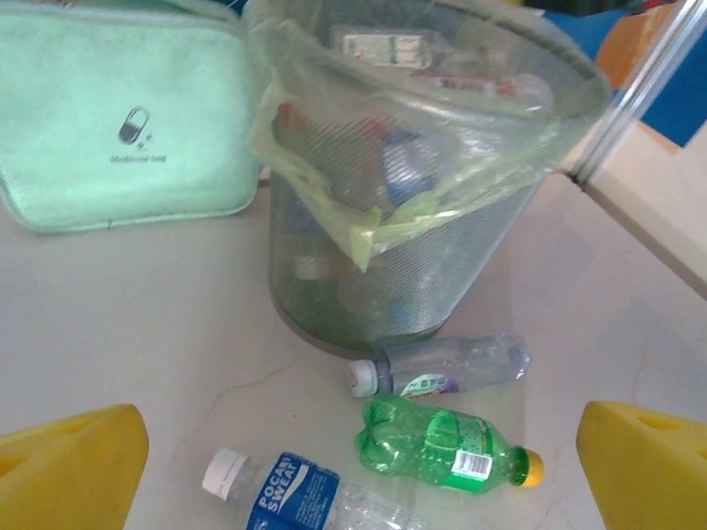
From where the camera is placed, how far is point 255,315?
0.452 meters

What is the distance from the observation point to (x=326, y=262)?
1.168ft

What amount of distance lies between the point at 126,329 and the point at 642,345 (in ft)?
1.971

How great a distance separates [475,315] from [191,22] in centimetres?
42.5

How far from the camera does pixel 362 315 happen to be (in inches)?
15.13

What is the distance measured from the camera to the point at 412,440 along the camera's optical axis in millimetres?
337

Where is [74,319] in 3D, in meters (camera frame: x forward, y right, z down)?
(0.405, -0.263, 0.052)

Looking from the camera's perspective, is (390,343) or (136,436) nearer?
(136,436)

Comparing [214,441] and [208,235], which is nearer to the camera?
[214,441]

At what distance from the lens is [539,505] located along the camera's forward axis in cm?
37.4

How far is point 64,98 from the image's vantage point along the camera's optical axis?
1.243ft

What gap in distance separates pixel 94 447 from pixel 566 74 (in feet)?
1.300

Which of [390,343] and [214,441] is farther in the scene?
[390,343]

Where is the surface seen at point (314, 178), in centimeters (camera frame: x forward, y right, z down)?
(28.5, -2.6, -5.6)

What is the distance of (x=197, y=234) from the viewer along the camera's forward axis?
1.695 ft

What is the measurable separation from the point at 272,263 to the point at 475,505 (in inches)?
11.14

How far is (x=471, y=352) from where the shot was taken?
42.1 centimetres
